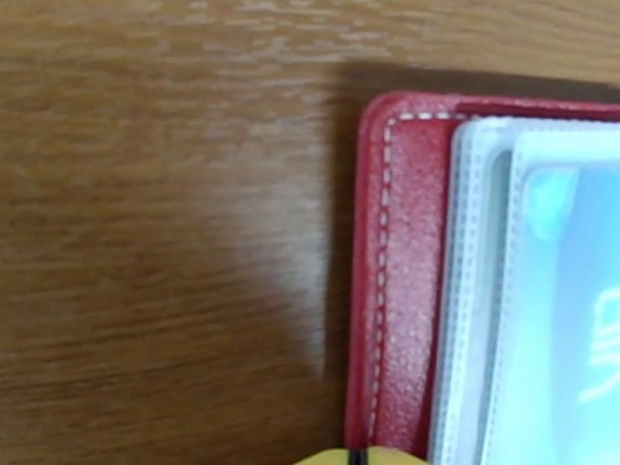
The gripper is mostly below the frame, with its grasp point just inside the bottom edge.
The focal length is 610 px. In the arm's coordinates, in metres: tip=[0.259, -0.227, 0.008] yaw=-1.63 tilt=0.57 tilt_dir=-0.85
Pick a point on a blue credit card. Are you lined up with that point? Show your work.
Blue credit card: at (606, 245)
Where the gripper would land: (377, 453)
Gap right in the picture ≈ 0.037 m
Gap up in the picture ≈ 0.034 m
Picture right, in the arm's axes = (cos(yaw), sin(yaw)) = (cos(-1.63), sin(-1.63)) = (-0.059, -0.998)
Picture up, in the arm's axes = (-sin(yaw), cos(yaw)) = (0.998, -0.059)
Move = gap right × picture right + gap up × picture up = 0.037 × (-0.059, -0.998) + 0.034 × (0.998, -0.059) = (0.032, -0.039) m
New position = tip + move = (0.259, -0.227) + (0.032, -0.039) = (0.291, -0.266) m
Length of the move = √(0.032² + (-0.039)²) = 0.050 m
Lined up (within 0.02 m)? 0.050 ≥ 0.02, so no
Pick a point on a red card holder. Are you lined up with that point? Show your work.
Red card holder: at (407, 130)
Where the gripper would land: (377, 453)
Gap right in the picture ≈ 0.002 m
Gap up in the picture ≈ 0.053 m
Picture right, in the arm's axes = (cos(yaw), sin(yaw)) = (cos(-1.63), sin(-1.63)) = (-0.059, -0.998)
Picture up, in the arm's axes = (-sin(yaw), cos(yaw)) = (0.998, -0.059)
Move = gap right × picture right + gap up × picture up = 0.002 × (-0.059, -0.998) + 0.053 × (0.998, -0.059) = (0.053, -0.005) m
New position = tip + move = (0.259, -0.227) + (0.053, -0.005) = (0.312, -0.232) m
Length of the move = √(0.053² + (-0.005)²) = 0.053 m
Lined up (within 0.02 m)? 0.053 ≥ 0.02, so no
